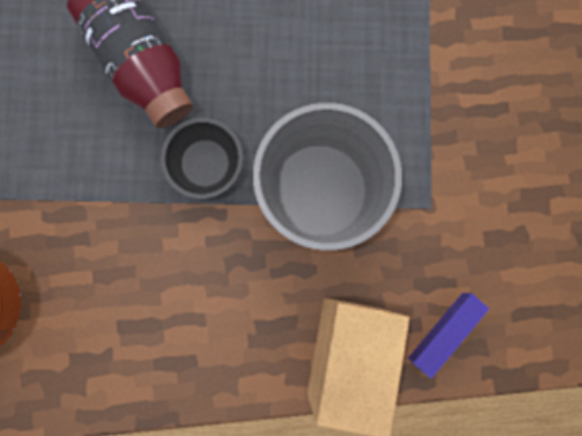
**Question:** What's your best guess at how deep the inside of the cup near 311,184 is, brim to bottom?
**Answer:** 2.6 inches

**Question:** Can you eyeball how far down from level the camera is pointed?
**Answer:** 84 deg

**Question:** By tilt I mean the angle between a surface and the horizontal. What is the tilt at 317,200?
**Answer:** 0 deg

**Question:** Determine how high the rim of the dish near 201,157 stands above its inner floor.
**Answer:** 0.8 inches

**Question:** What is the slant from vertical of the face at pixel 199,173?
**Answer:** 89 deg

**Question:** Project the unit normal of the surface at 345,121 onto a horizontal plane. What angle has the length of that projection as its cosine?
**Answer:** 7 deg

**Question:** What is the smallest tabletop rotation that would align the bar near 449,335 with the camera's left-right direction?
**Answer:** 48 deg

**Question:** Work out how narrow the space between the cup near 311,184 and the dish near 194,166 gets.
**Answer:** 0.7 inches

